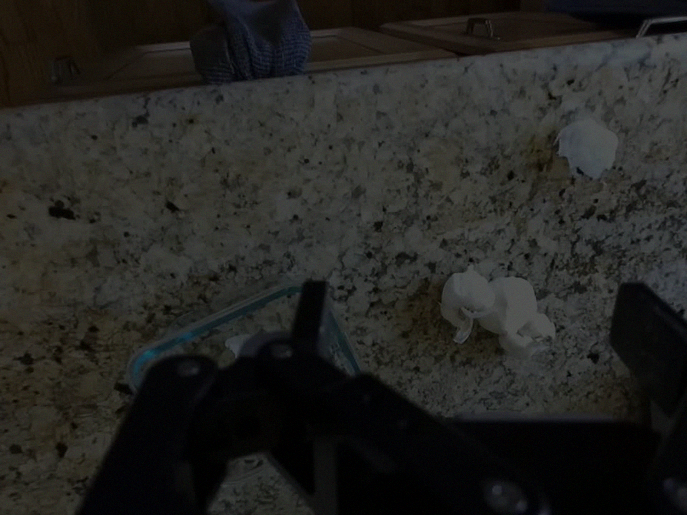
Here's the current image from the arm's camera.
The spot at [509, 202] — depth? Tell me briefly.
Close to 47.5 centimetres.
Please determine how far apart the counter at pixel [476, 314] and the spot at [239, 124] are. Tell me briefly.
Just about 25.9 centimetres.
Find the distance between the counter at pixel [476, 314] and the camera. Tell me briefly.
Its depth is about 46.9 centimetres.
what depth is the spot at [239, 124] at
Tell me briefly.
I'd estimate 40.1 centimetres.
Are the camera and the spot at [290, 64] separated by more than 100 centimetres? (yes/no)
no
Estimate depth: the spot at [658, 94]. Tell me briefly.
It's roughly 45.5 centimetres from the lens.
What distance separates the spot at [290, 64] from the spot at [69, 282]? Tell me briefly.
Straight line: 25.9 centimetres.
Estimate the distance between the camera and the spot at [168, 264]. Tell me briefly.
The camera is 43.8 centimetres from the spot at [168, 264].
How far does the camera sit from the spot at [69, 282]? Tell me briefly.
Estimated at 42.8 centimetres.
